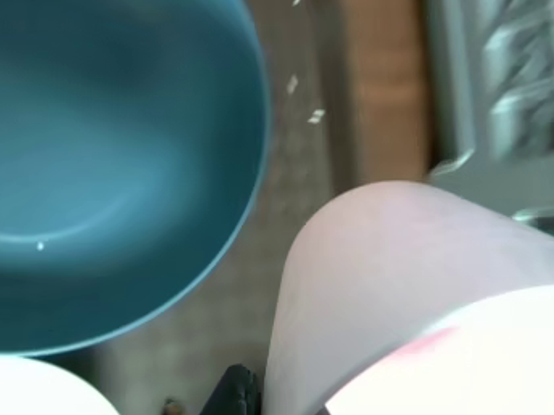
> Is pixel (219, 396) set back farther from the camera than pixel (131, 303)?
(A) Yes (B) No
B
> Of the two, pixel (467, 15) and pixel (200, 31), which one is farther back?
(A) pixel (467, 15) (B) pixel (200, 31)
A
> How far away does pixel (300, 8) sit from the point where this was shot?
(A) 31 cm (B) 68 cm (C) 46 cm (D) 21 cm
A
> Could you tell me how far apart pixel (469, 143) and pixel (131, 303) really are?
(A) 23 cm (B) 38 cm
A
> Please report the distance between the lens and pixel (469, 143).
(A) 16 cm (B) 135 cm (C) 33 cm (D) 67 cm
C
